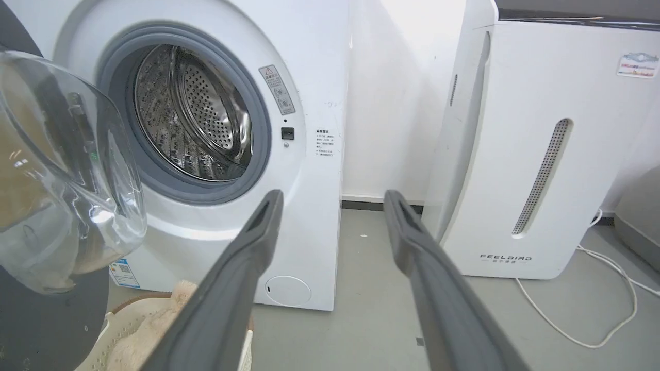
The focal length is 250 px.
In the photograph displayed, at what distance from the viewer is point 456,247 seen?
708mm

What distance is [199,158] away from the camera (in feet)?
2.645

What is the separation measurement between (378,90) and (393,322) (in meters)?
0.705

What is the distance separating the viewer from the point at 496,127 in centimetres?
53.1

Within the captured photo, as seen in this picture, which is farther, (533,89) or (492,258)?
(492,258)

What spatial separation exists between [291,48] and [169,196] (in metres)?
0.401

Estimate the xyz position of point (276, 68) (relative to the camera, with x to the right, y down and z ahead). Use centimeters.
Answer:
(-8.0, -17.8, 39.5)

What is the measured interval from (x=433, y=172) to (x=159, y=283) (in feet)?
2.746

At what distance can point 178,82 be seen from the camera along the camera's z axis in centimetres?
77.9

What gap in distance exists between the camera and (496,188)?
0.598 m

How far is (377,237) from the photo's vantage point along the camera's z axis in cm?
93.9

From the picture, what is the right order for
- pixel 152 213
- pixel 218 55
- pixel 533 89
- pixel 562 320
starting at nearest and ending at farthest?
pixel 218 55 < pixel 533 89 < pixel 152 213 < pixel 562 320

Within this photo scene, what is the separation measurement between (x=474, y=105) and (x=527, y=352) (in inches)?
22.89

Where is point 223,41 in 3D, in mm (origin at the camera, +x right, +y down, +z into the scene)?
(-160, -215, 385)

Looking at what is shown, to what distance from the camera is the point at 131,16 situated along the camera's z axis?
15.08 inches

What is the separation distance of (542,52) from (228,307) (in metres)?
0.631

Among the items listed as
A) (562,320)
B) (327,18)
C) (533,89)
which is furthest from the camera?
(562,320)

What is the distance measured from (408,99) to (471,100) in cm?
32.8

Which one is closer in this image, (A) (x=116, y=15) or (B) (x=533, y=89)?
(A) (x=116, y=15)

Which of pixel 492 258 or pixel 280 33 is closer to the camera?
pixel 280 33

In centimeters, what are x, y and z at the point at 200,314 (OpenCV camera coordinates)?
(-3.1, 3.2, 6.1)

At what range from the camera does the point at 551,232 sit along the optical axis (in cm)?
64.6

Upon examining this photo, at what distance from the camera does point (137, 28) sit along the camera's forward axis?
0.391 m
